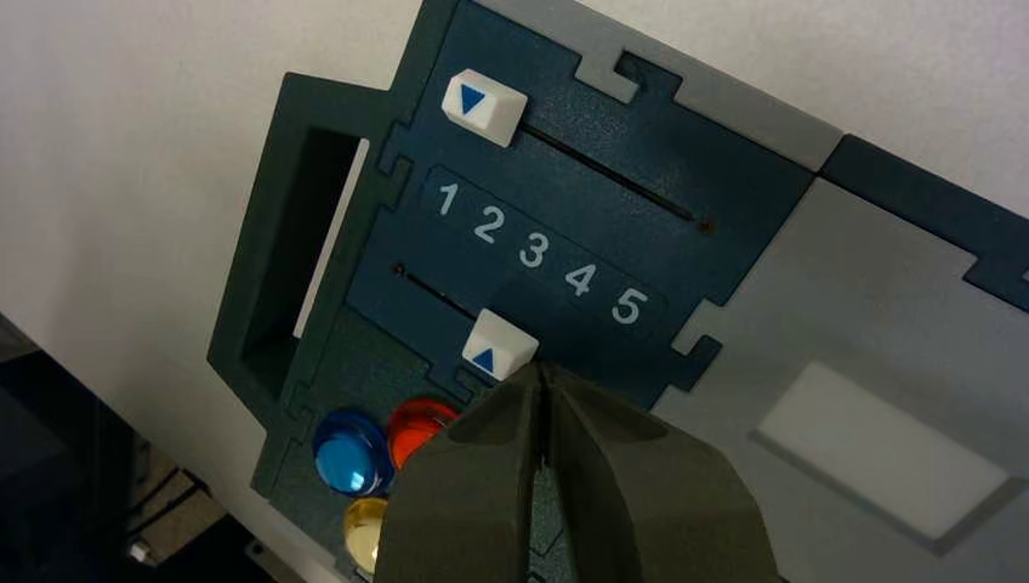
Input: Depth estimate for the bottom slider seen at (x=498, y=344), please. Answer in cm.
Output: 14.6 centimetres, roughly.
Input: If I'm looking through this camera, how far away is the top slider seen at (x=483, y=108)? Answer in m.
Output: I'd estimate 0.124 metres.
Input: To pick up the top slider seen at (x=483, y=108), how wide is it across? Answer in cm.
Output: Around 1.9 centimetres, I'd say.
